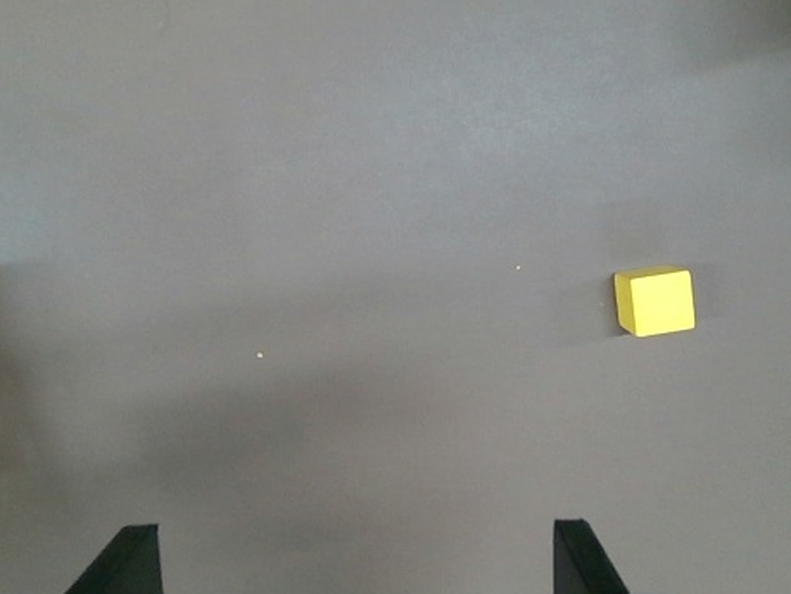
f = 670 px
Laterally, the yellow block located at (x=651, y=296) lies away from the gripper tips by 221 mm to the right.
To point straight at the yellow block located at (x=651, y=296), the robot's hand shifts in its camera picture up.
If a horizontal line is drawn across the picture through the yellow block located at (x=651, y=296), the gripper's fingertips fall below it.
